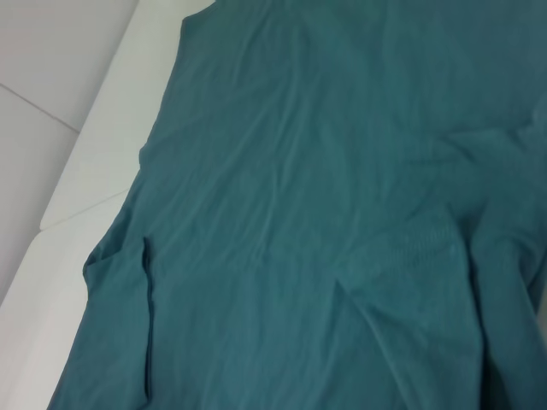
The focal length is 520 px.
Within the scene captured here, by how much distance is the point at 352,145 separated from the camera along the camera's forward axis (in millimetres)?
367

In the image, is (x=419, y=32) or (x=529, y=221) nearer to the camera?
(x=529, y=221)

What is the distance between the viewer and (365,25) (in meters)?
0.432

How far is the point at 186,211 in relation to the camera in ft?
1.641

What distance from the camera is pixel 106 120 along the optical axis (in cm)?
86.5

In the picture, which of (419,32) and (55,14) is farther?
(55,14)

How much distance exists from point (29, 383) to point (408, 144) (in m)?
0.496

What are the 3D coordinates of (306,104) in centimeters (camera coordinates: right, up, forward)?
(2.4, 8.8, 44.0)

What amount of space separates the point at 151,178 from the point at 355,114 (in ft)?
0.986

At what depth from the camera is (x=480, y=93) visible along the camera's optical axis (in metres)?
0.302

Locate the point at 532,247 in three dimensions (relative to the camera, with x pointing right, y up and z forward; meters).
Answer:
(0.114, -0.018, 0.234)

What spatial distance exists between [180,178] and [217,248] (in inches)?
5.65

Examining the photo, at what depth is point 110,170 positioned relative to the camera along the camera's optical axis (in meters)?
0.728

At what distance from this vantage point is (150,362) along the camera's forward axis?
16.34 inches

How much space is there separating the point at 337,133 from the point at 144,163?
32.5 cm

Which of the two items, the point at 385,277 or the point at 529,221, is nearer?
the point at 529,221

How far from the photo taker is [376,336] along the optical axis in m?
0.273

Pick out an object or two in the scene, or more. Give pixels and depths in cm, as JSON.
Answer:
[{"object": "blue shirt", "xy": [325, 214], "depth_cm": 35.2}]
